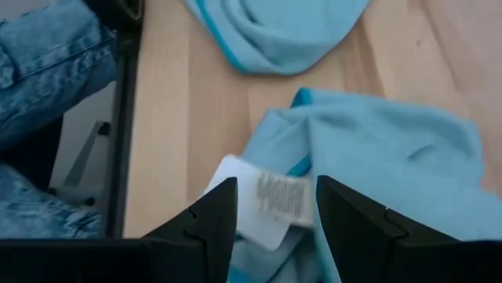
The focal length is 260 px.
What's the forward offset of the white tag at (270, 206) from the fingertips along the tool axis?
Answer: 1.4 cm
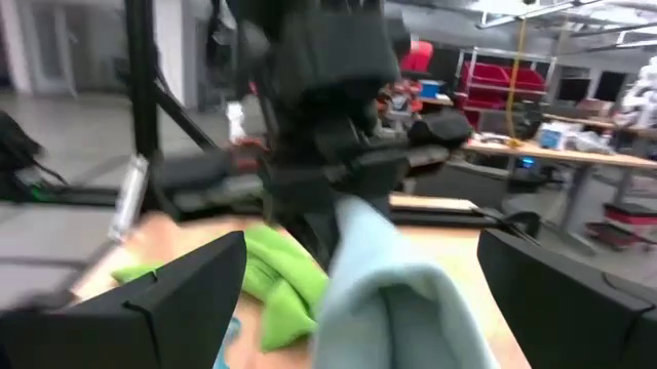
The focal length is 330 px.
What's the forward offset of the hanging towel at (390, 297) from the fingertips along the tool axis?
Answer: 0.7 cm
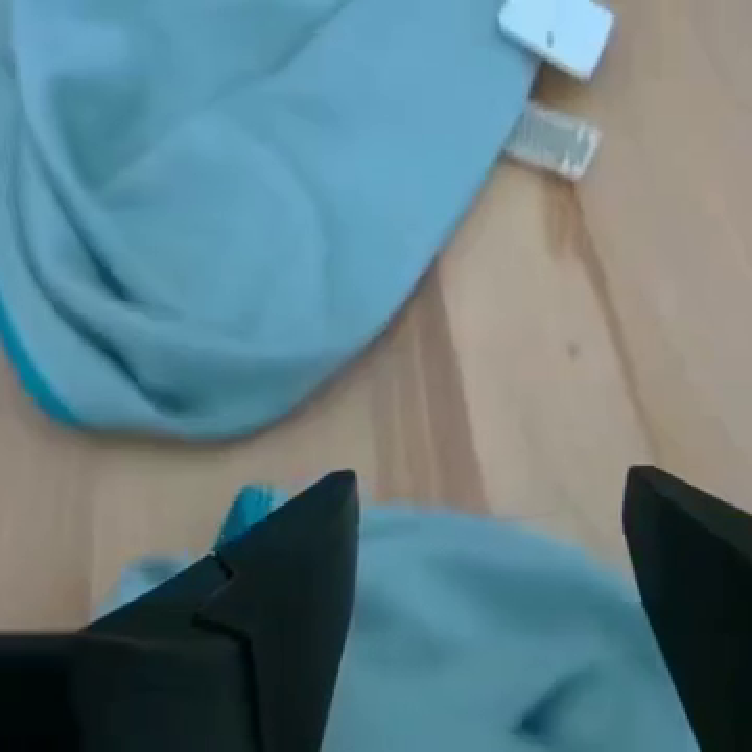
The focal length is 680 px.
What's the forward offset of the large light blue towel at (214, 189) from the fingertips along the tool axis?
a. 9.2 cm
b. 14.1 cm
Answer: a.
